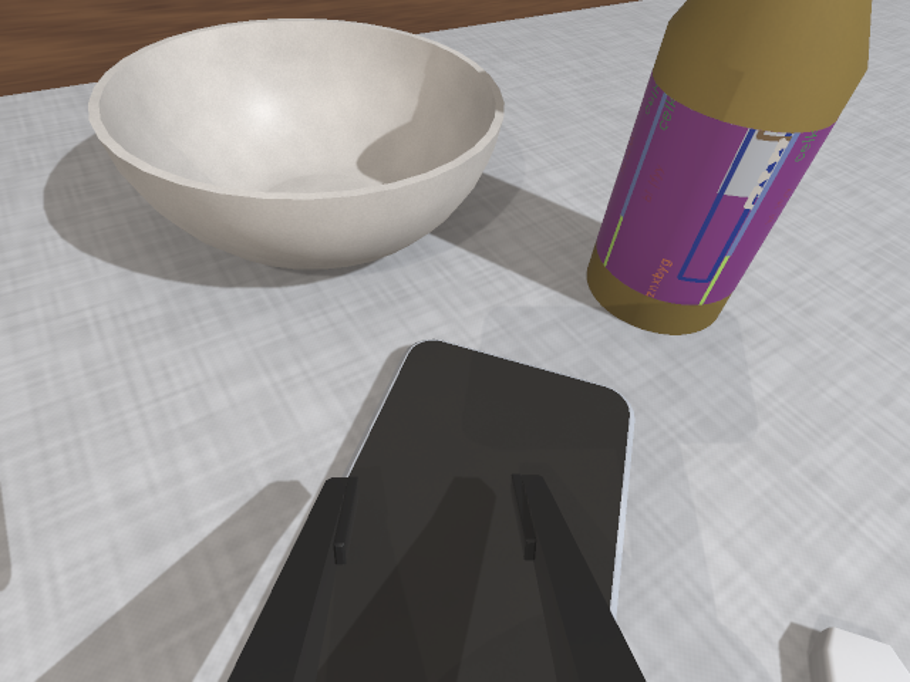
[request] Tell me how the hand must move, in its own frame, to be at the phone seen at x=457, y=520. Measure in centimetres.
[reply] right: 0.5; down: 1.2; forward: 0.1
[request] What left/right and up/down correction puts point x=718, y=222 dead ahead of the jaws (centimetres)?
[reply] right: 8.4; up: 5.1
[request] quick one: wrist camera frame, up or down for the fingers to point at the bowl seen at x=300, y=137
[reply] up
